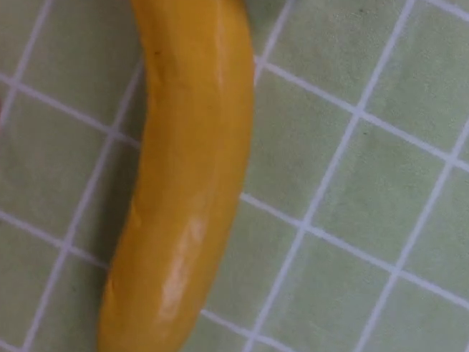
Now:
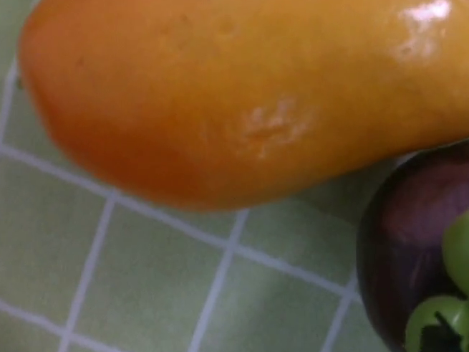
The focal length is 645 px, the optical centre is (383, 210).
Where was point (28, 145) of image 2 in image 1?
out of view
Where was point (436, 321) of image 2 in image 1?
on the gripper
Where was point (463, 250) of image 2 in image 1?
out of view
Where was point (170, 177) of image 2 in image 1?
out of view
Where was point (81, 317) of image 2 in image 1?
out of view
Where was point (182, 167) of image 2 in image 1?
out of view
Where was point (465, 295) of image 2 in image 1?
out of view
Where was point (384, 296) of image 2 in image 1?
out of view
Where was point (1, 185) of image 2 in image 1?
out of view
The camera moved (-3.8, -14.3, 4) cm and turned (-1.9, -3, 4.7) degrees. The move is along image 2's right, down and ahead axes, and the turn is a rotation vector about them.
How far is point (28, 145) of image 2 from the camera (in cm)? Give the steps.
In image 1: out of view, so can't triangulate
Depth by eye ≈ 20.2 cm
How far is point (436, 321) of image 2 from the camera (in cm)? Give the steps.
In image 1: it moves with the camera, so can't triangulate
Depth by eye ≈ 12.7 cm
